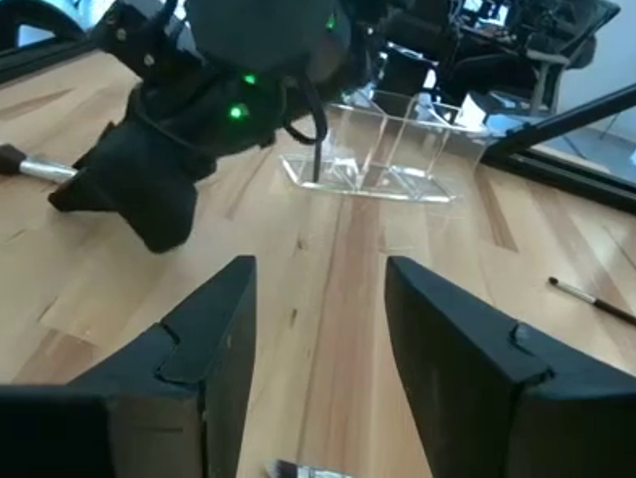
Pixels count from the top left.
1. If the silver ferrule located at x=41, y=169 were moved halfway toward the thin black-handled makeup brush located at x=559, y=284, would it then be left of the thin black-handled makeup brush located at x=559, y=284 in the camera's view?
yes
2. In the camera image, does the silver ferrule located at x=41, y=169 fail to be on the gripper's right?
yes
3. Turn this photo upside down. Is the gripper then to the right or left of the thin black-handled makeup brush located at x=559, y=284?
right
